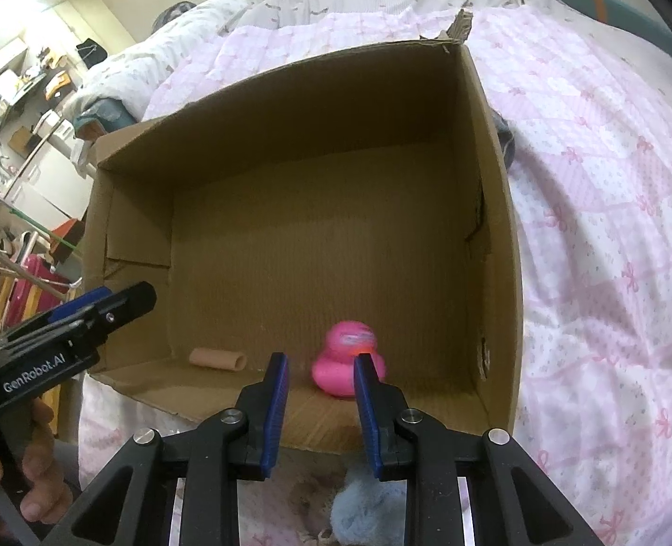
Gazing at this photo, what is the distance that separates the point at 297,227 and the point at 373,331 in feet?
0.322

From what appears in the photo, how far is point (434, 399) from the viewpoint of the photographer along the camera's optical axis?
0.469 ft

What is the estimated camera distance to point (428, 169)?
19.5 cm

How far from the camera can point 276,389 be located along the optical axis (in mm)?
89

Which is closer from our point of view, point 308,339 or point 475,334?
point 475,334

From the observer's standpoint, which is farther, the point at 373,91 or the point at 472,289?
the point at 472,289

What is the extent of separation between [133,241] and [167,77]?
560 mm

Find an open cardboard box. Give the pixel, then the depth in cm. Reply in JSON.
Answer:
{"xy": [499, 255], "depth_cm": 10.4}

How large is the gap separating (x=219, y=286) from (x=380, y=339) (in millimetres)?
146

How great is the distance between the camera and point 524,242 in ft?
0.651

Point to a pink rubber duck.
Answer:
[347, 361]

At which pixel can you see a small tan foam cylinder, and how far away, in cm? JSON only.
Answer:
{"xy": [218, 359], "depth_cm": 21.6}

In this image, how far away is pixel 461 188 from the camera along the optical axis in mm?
174

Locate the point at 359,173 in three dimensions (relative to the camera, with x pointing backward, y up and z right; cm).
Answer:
(-21.1, 7.6, 1.8)

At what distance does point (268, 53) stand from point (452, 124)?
648 millimetres

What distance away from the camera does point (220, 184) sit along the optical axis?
0.828 ft

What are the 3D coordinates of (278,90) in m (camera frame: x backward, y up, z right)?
(-0.137, 0.103, -0.031)

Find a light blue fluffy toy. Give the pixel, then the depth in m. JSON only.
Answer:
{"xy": [367, 514], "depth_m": 0.089}

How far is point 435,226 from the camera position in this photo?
192 millimetres

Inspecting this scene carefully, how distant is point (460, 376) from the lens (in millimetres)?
171

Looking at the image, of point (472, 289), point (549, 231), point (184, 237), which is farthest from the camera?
point (184, 237)
